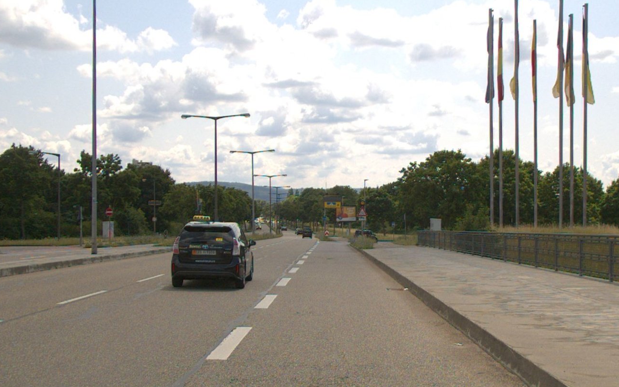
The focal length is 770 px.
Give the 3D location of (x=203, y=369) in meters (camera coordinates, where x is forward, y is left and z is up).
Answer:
(7.94, 1.09, -1.72)

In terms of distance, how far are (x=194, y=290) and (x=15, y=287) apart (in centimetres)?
388

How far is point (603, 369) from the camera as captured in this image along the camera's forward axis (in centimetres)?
697

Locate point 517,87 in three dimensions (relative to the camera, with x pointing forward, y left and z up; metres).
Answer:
(66.50, -17.96, 8.74)

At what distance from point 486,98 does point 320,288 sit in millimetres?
54881

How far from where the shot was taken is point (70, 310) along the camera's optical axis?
13.0m

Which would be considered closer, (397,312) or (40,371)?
(40,371)

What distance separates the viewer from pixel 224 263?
17.7 metres

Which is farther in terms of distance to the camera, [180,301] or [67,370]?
[180,301]

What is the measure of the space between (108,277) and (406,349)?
12.9 m

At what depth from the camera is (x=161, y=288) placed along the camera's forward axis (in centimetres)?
1761

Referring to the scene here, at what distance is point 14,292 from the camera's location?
1583cm

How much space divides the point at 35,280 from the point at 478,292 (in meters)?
10.7

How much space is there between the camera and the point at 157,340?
383 inches

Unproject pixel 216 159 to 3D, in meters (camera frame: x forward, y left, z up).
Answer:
(64.00, 7.64, 2.65)

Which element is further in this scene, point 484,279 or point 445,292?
point 484,279

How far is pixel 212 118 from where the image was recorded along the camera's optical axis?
63.9 m

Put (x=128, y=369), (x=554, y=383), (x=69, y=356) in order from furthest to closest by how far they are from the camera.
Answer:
(x=69, y=356), (x=128, y=369), (x=554, y=383)

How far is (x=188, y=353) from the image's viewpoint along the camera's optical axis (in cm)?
881

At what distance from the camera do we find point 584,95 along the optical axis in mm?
66634

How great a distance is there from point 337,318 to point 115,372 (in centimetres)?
525

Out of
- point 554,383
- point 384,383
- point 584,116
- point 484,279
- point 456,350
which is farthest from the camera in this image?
point 584,116

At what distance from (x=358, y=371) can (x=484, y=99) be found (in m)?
64.8
